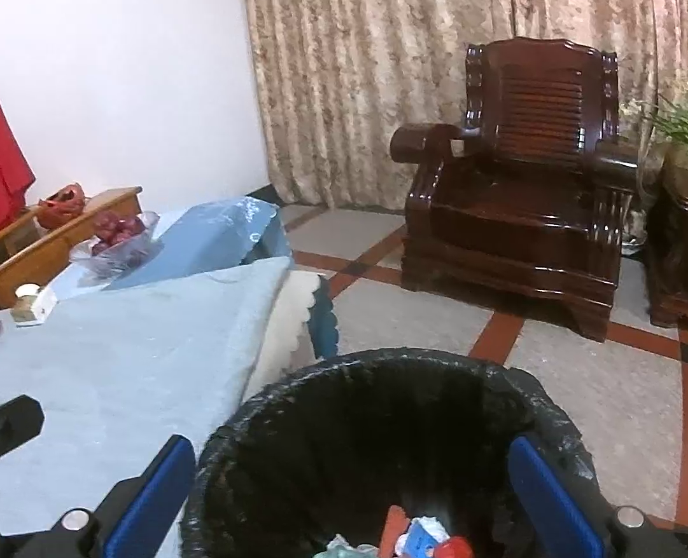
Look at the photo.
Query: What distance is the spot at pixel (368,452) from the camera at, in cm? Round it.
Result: 43 cm
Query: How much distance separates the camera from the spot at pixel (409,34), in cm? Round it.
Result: 181 cm
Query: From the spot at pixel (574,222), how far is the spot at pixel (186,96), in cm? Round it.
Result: 220 cm
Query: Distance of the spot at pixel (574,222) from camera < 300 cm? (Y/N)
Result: Y
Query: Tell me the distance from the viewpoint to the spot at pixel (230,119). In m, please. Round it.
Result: 2.41 m
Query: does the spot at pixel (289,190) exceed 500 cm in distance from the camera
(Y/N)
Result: N
